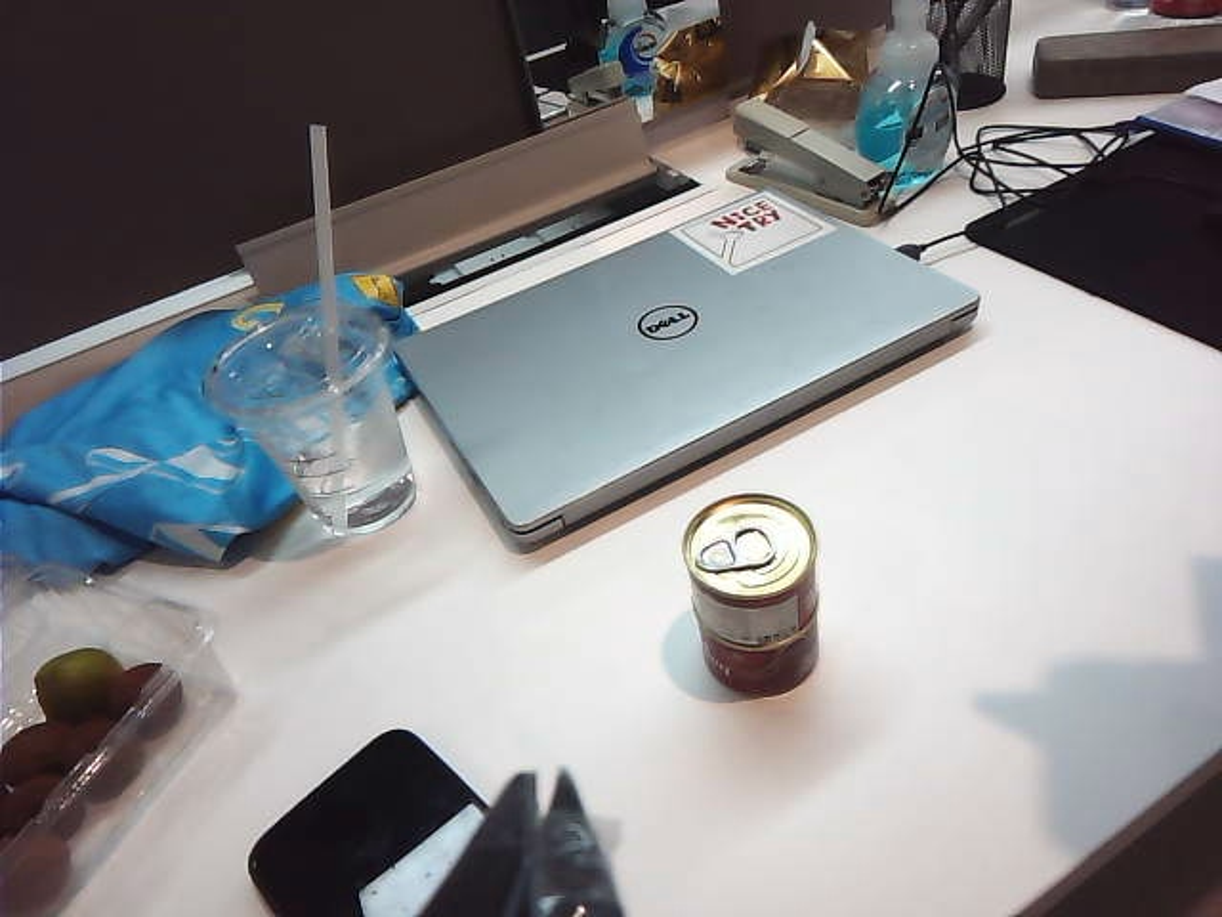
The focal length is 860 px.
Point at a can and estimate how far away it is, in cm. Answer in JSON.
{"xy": [749, 545], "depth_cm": 35.4}
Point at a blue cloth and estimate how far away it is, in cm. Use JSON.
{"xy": [125, 467], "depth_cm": 51.4}
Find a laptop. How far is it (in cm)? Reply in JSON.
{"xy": [600, 381], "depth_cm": 53.5}
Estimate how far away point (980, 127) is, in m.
0.758
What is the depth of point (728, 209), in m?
0.676
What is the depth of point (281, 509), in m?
0.507
